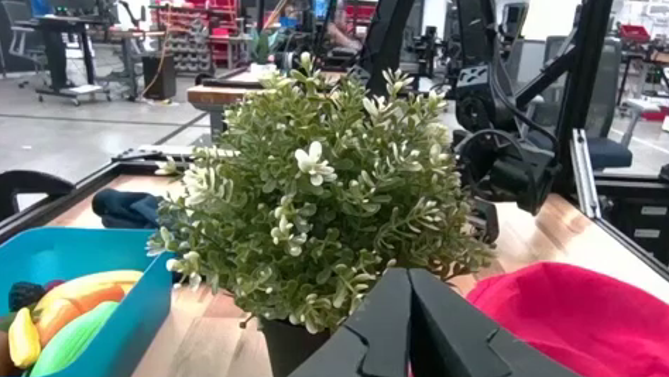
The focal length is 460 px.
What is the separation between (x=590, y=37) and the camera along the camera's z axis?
25.90 inches

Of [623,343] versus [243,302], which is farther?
[623,343]

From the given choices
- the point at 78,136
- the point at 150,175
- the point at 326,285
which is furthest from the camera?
the point at 78,136

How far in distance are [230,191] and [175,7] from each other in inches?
197.66

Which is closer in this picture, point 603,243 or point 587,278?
point 587,278

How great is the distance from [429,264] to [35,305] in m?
0.30

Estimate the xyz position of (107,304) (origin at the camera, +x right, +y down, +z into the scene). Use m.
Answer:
(-0.167, 0.086, 0.347)

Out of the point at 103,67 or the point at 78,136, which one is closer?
the point at 78,136

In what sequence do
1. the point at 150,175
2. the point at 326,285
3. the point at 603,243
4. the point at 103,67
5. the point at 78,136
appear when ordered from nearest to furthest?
1. the point at 326,285
2. the point at 603,243
3. the point at 150,175
4. the point at 78,136
5. the point at 103,67

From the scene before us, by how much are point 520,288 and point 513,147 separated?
0.698ft

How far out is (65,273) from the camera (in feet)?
1.38

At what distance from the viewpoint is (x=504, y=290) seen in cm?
38.0

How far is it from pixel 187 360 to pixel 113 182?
0.45 meters

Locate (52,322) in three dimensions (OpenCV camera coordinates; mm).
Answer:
(-202, 97, 339)

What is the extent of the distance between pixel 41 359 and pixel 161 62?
5.05 metres

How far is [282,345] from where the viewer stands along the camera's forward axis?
278mm

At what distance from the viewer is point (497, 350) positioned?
63mm

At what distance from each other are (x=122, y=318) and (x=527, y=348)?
30.5 centimetres

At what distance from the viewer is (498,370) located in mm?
58

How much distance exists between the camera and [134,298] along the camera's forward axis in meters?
0.33

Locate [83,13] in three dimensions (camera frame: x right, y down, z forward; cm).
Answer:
(-242.0, -169.5, 472.1)

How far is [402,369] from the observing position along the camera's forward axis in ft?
0.20

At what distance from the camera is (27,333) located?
322 mm
